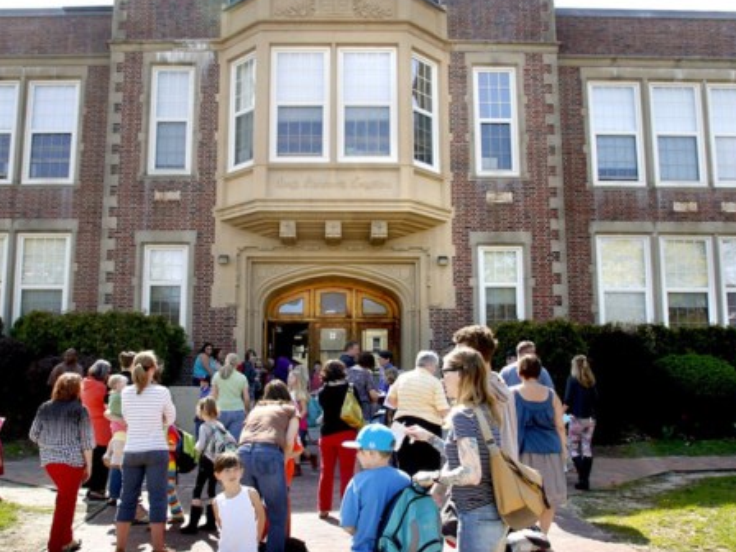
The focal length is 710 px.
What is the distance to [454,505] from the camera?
4169 millimetres

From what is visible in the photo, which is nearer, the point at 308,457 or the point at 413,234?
the point at 308,457

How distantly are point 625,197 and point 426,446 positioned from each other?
41.2 feet

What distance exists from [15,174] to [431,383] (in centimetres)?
1471

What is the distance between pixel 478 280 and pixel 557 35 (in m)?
6.70

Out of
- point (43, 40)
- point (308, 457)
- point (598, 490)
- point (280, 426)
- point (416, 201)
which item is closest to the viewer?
point (280, 426)

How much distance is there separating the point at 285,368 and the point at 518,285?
225 inches

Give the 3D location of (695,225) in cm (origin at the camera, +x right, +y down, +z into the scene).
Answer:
(801, -123, 1683)

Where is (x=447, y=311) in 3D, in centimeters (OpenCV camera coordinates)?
(182, 80, 1598)

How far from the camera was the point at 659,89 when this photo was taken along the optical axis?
695 inches

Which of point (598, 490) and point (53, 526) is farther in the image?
point (598, 490)

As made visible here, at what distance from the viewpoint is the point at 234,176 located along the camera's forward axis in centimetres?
1614

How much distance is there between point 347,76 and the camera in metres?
16.0

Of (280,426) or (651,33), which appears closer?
(280,426)

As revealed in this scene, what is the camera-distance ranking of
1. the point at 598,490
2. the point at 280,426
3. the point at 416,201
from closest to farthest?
the point at 280,426 < the point at 598,490 < the point at 416,201

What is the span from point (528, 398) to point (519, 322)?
27.8 ft

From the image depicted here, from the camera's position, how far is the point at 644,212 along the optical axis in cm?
1692

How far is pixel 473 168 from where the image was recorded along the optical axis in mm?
16553

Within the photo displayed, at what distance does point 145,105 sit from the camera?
1735 centimetres

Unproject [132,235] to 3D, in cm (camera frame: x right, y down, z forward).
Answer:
(-533, -90, 1684)

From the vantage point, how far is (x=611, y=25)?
17.9 m

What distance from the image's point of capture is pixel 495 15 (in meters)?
17.3

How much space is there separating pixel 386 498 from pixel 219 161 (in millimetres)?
13636
